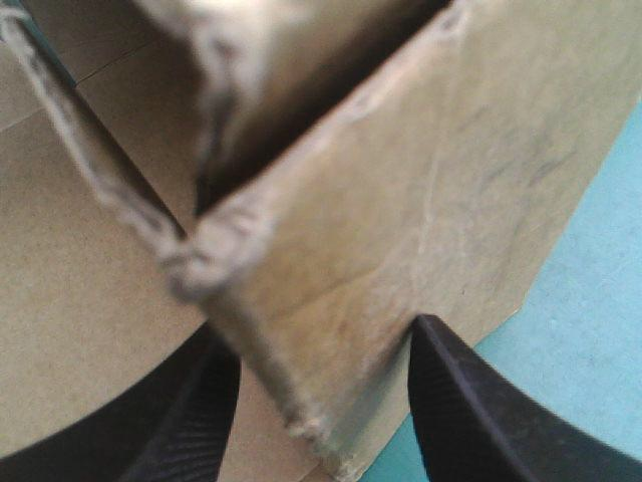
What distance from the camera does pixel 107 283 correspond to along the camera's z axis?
24.5 cm

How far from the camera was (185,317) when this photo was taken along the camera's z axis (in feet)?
0.763

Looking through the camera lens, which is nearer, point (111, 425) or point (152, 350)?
point (111, 425)

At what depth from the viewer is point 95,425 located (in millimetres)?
72

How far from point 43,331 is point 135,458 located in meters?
0.205

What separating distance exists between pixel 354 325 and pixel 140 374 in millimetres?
161

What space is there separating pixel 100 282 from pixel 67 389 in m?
0.050

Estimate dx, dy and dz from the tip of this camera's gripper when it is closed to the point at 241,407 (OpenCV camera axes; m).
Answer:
(-0.034, 0.047, 0.087)

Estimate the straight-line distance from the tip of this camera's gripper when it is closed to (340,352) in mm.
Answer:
27

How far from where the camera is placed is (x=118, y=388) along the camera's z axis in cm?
21.9

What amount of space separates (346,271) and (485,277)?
0.251 feet

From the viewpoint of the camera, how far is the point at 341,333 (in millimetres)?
91

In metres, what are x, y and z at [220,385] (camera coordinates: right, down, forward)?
(-0.020, 0.034, 0.101)

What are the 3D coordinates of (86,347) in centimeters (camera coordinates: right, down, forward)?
(-10.7, 6.0, 23.0)

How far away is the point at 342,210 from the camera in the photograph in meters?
0.068

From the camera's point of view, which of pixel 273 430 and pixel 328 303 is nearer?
pixel 328 303

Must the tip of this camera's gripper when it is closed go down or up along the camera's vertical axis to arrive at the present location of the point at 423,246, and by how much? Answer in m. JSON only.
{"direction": "up", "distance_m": 0.027}

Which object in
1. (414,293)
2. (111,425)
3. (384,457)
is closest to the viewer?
(111,425)

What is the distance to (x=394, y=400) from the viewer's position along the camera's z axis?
6.18 inches

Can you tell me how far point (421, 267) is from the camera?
0.329ft

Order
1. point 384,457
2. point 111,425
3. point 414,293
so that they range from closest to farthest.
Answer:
point 111,425, point 414,293, point 384,457

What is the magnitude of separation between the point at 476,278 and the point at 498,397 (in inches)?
2.20

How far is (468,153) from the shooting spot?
0.278 feet

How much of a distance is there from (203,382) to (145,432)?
0.063ft

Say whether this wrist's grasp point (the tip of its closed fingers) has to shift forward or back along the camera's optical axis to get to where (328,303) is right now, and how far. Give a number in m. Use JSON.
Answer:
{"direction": "back", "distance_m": 0.042}

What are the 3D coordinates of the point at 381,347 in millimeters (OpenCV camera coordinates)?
(14, 30, 114)

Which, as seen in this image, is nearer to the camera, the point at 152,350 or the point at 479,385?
the point at 479,385
